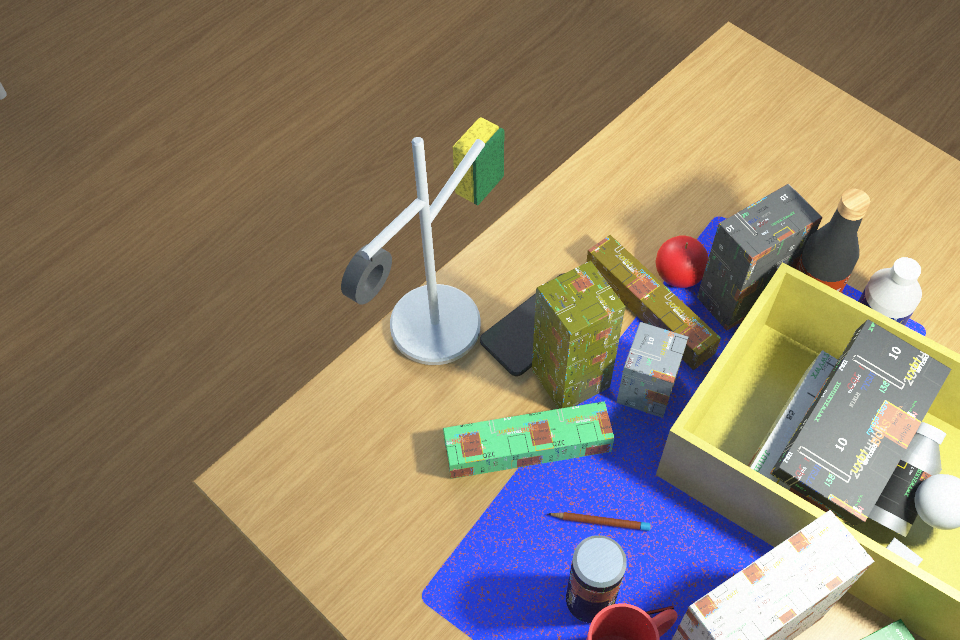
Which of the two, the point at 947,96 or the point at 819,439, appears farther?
the point at 947,96

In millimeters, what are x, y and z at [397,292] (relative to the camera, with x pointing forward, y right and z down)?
(2148, -164, -55)

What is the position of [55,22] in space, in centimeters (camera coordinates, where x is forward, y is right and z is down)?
(255.4, -100.4, -70.4)

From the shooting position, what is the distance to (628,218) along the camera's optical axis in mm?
1435

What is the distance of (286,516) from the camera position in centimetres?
122.7

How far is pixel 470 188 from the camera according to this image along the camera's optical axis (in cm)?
124.5

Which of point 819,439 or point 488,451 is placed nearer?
point 819,439

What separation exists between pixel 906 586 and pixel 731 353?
295mm

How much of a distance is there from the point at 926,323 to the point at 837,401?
292 mm

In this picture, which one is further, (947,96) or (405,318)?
(947,96)

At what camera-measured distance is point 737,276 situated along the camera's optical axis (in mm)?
1254

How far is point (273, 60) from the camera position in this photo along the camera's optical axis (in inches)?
97.62

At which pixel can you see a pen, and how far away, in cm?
(602,521), 120.9 cm

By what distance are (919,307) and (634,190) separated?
0.392 meters

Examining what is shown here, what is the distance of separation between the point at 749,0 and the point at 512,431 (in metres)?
1.702

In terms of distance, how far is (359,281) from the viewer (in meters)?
1.099

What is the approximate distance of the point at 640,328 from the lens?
1.242m

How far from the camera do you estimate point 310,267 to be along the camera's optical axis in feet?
7.160

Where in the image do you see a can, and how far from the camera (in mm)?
(595,576), 1049 mm
